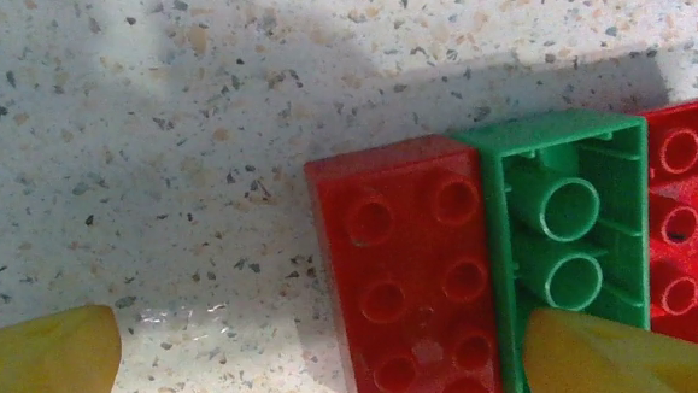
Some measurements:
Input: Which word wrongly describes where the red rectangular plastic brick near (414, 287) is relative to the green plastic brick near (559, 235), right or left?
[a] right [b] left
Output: a
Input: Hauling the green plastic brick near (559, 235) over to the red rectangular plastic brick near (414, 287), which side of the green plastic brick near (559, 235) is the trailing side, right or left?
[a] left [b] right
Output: b
